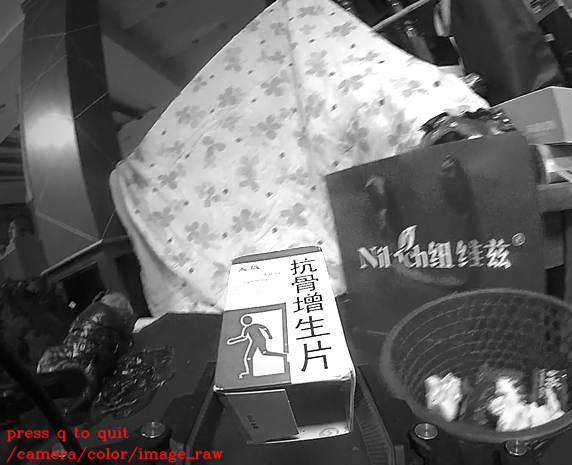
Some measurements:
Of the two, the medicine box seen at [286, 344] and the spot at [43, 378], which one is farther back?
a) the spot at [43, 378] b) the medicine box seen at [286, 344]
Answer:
a
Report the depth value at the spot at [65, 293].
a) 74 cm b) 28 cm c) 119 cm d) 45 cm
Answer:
c
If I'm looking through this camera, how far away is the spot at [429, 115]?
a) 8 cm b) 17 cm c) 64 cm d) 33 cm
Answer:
c
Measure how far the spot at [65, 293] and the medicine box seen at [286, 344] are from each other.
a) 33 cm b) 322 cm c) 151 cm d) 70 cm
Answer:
c
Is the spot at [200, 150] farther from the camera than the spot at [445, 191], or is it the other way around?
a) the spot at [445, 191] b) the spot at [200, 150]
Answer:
b
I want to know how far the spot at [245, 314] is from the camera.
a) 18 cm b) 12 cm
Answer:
b
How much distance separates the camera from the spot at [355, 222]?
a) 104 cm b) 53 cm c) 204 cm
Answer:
b
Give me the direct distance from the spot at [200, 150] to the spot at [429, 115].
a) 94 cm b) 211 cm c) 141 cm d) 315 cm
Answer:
a
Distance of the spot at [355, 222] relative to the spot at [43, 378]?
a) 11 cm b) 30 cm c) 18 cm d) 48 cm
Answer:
d
